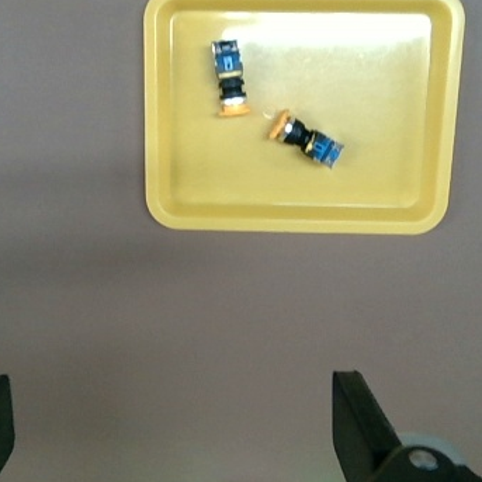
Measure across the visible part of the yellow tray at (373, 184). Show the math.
Real span: about 33.4 cm
Edge pixels: (146, 107), (456, 110)
Span in the image = sqrt((456 - 146)^2 + (110 - 107)^2) = 310 px
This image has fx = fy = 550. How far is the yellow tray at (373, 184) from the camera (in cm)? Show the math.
Distance = focal length * real span / span in the image = 550 * 33.4 / 310 = 59.3 cm
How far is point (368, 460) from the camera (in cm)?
11.4
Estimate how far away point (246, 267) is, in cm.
64.5
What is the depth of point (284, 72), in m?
0.604
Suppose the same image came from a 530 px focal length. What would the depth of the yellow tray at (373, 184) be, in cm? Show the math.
Distance = focal length * real span / span in the image = 530 * 33.4 / 310 = 57.1 cm
